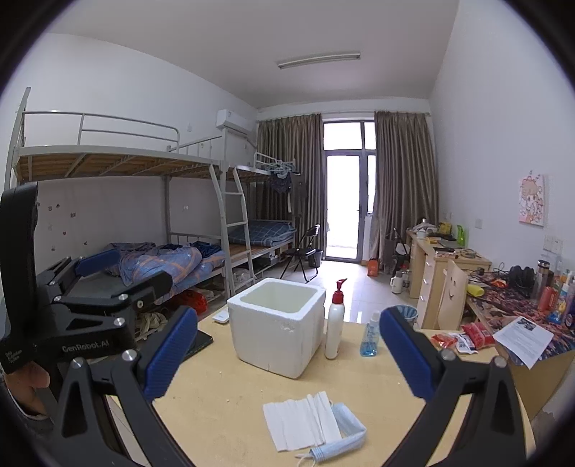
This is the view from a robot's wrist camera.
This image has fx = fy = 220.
(1) Say which is more distant from the camera: the flat white pleated face mask near (300, 419) or the surface at (353, 263).
Solution: surface at (353, 263)
(2) Say which is more distant from the camera: the surface at (477, 218) or the surface at (187, 238).
Solution: surface at (187, 238)
(3) Say which is more distant from the camera: the surface at (214, 379) or the surface at (140, 152).
Solution: surface at (140, 152)
(4) camera to the surface at (328, 119) distance pls
(Unit: meters) Leave out the unit.
Solution: 3.5
